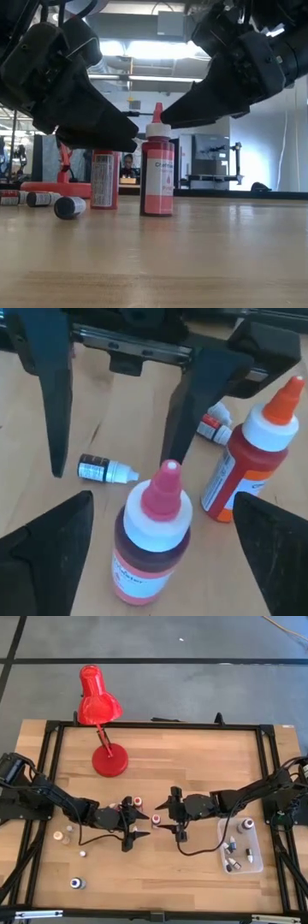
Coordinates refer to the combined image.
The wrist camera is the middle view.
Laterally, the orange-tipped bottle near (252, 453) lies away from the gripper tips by 0.054 metres to the right.
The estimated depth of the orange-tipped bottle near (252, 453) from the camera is 0.159 metres.
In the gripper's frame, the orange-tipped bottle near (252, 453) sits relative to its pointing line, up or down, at 0.004 metres up.
